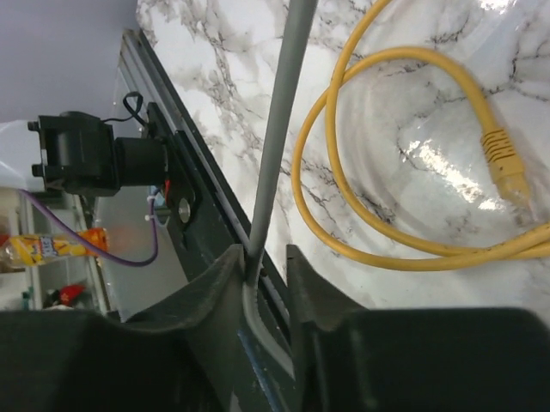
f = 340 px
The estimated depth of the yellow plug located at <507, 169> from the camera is 14 centimeters.
